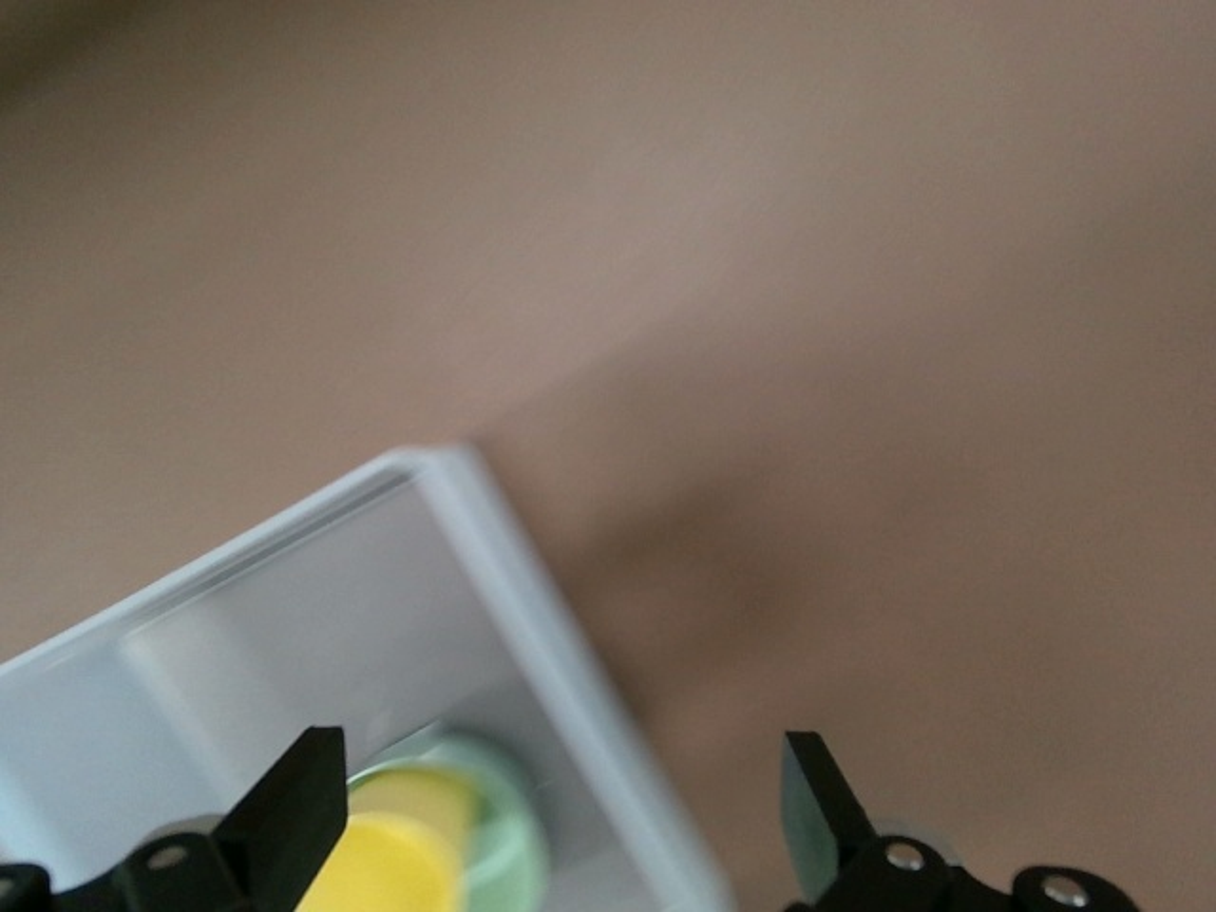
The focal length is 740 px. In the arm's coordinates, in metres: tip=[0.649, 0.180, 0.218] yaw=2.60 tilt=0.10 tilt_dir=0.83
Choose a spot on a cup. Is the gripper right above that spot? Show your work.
Cup: pixel (396, 855)
Spot straight below the gripper: (602, 504)
Offset right in the picture: about -0.076 m
Offset up in the picture: about -0.104 m
Picture right, in the arm's axes = (cos(yaw), sin(yaw)) = (cos(2.60), sin(2.60)) = (-0.857, 0.516)
Picture up, in the arm's axes = (-sin(yaw), cos(yaw)) = (-0.516, -0.857)
Move = offset right * picture right + offset up * picture up = -0.076 * (-0.857, 0.516) + (-0.104) * (-0.516, -0.857) = (0.119, 0.050) m
New position = tip + move = (0.649, 0.180) + (0.119, 0.050) = (0.768, 0.230) m
Length of the move = sqrt(0.119^2 + 0.050^2) = 0.129 m
Lined up (within 0.02 m)? 0.129 >= 0.02, so no
